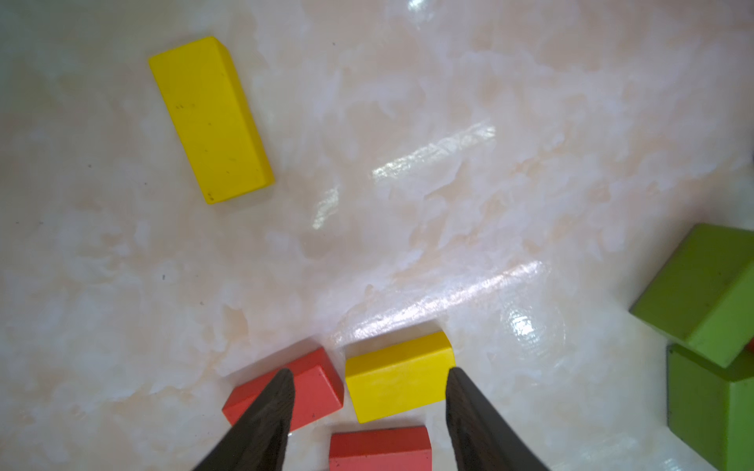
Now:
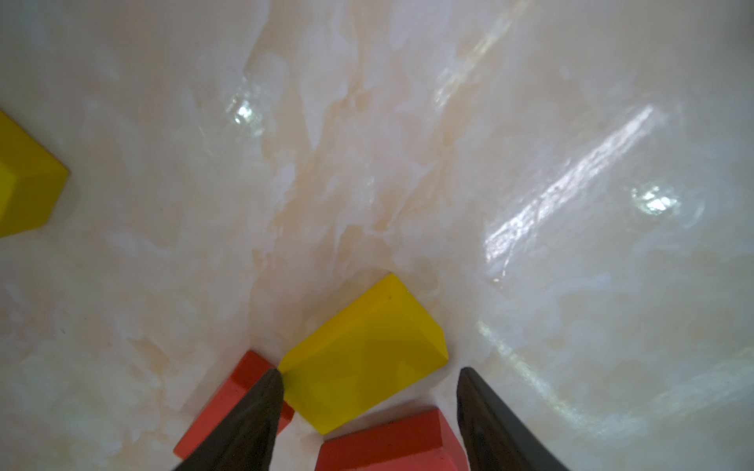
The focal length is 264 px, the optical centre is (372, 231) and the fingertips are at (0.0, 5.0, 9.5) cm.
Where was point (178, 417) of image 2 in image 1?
[217, 383]
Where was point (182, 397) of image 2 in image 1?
[235, 366]
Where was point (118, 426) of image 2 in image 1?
[144, 375]
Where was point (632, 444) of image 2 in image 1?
out of view
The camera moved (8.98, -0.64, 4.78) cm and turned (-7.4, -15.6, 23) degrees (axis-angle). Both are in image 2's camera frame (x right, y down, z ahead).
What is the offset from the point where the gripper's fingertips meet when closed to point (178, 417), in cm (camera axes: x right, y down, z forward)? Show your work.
In image 1: (217, 383)
Lens distortion: small
With the camera's turn undone = (217, 383) rotated by (7.4, 15.6, -23) degrees = (360, 359)
Parallax in x = 360 - 178 = 182 px
Pixels from centre = 360 - 372 = -12 px
Depth = (focal length · move right - pixels from centre · move ahead) / parallax = (264 · 8.98 - (-12) · 4.78) / 182 = (2370.72 - (-57.36)) / 182 = 2428.08 / 182 = 13.3 cm
Right of the camera ≈ -9.8 cm
Down from the camera ≈ 8.8 cm
From the fingertips = (right, down, depth) - fingertips = (-9.8, 8.8, 13.3) - (0.0, 5.0, 9.5) = (-9.8, 3.8, 3.8) cm
Would closing now pinch that exact spot? no
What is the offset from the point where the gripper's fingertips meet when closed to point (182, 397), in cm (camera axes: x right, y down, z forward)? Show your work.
In image 1: (235, 366)
Lens distortion: small
With the camera's turn undone = (235, 366) rotated by (7.4, 15.6, -23) degrees = (368, 342)
Parallax in x = 368 - 182 = 186 px
Pixels from centre = 368 - 372 = -4 px
Depth = (focal length · move right - pixels from centre · move ahead) / parallax = (264 · 8.98 - (-4) · 4.78) / 186 = (2370.72 - (-19.12)) / 186 = 2389.84 / 186 = 12.8 cm
Right of the camera ≈ -9.2 cm
Down from the camera ≈ 7.6 cm
From the fingertips = (right, down, depth) - fingertips = (-9.2, 7.6, 12.8) - (0.0, 5.0, 9.5) = (-9.2, 2.6, 3.3) cm
Would closing now pinch that exact spot? no
